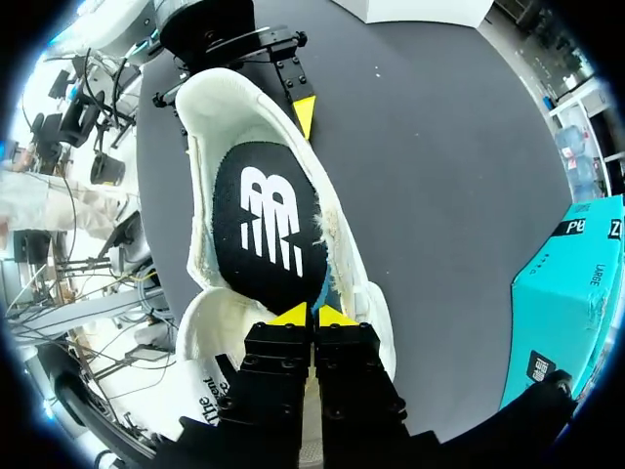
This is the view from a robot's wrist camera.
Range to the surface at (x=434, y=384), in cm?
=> The surface at (x=434, y=384) sits about 17 cm away.
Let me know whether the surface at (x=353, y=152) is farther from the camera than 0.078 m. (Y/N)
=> Y
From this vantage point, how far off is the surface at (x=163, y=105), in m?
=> About 0.13 m.
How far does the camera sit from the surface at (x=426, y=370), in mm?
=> I'd say 172 mm.
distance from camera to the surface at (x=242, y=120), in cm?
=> Close to 12 cm.
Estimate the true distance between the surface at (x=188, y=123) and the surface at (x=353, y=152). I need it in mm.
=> Looks like 144 mm.
